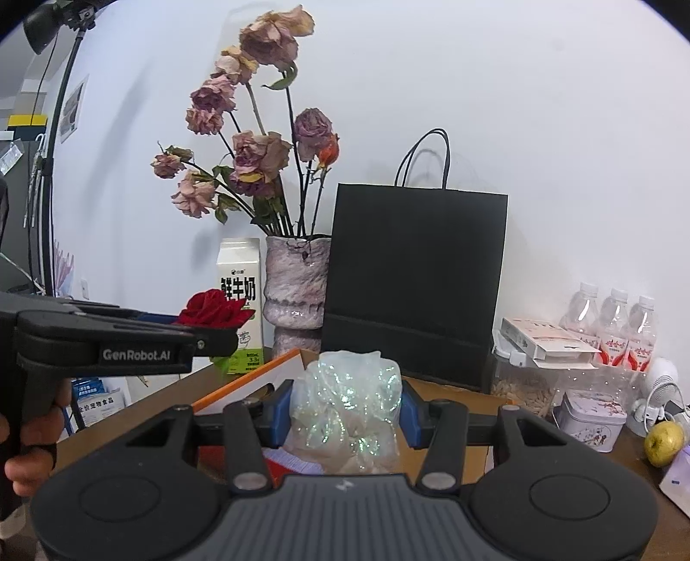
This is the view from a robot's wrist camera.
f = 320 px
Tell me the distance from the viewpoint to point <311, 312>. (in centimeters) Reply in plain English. The range from the camera to point <311, 312> is 50.9 cm.
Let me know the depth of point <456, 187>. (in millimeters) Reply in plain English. The distance from the camera to point <456, 187> is 476 mm.
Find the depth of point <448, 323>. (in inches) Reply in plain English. Point <448, 323> lies at roughly 16.5 in from the camera.
